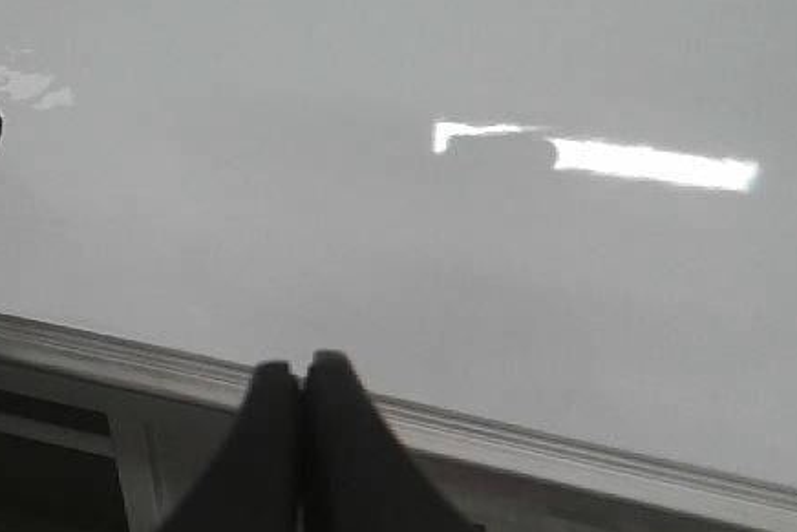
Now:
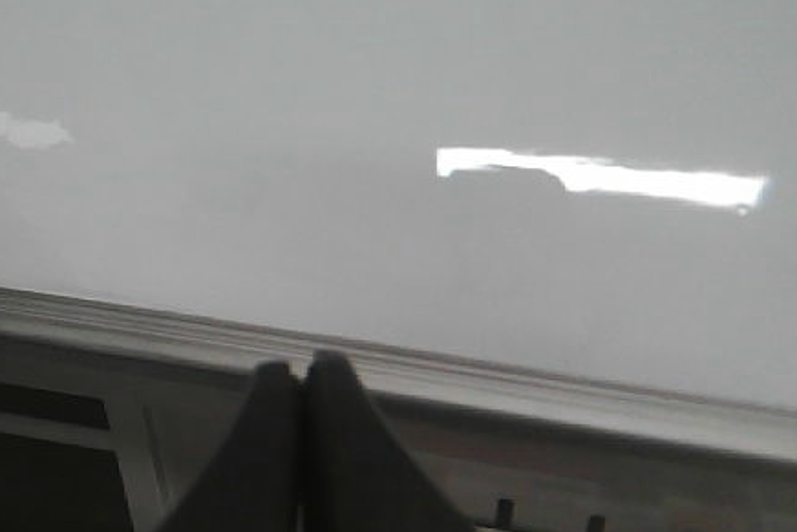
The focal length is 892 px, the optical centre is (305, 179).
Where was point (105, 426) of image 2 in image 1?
[106, 434]
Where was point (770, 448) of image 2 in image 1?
[721, 513]
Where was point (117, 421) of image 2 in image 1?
[119, 431]
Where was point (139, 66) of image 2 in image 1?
[154, 118]
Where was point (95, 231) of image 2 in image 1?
[107, 270]
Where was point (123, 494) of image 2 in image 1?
[120, 495]
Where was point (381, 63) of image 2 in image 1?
[382, 132]
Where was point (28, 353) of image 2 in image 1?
[39, 378]
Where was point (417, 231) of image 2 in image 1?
[409, 291]
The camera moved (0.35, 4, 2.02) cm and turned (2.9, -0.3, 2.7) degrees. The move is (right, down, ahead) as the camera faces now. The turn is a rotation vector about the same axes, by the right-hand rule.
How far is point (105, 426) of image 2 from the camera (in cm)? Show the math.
Match in image 1: (106, 434)
Lens distortion: small
With the camera's turn undone = (106, 434) rotated by (-2.9, 0.3, -2.7) degrees = (121, 492)
Parallax in y = 492 − 426 = 66 px
Pixels from centre = 492 − 179 = 313 px
Depth = (focal length × move down − pixels from centre × move ahead) ÷ parallax = (892 × 4 − 313 × 2.02) ÷ 66 = (3568 − 632.26) ÷ 66 = 2935.74 ÷ 66 = 44.5 cm
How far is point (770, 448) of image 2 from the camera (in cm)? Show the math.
Match in image 1: (721, 513)
Lens distortion: small
With the camera's turn undone = (721, 513) rotated by (-2.9, 0.3, -2.7) degrees = (752, 546)
Parallax in y = 546 − 448 = 98 px
Pixels from centre = 546 − 179 = 367 px
Depth = (focal length × move down − pixels from centre × move ahead) ÷ parallax = (892 × 4 − 367 × 2.02) ÷ 98 = (3568 − 741.34) ÷ 98 = 2826.66 ÷ 98 = 28.8 cm
